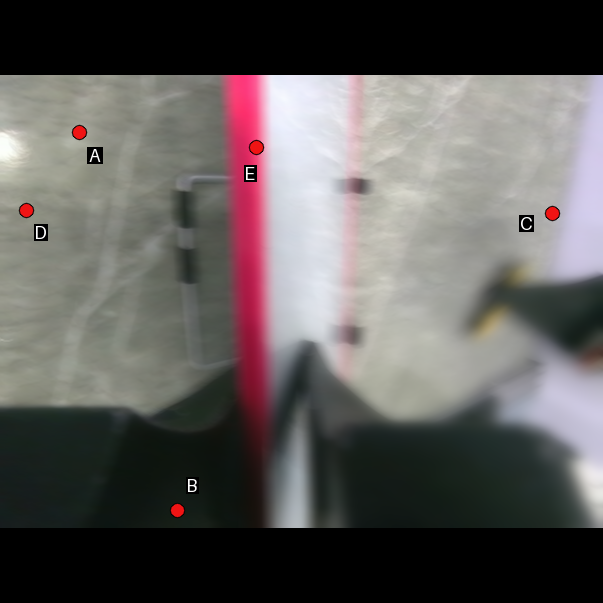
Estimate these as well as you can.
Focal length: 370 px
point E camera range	7.2 centimeters.
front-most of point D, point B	Point B.
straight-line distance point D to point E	21.3 centimeters.
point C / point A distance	70.8 centimeters.
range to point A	22.3 centimeters.
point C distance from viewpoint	63.6 centimeters.
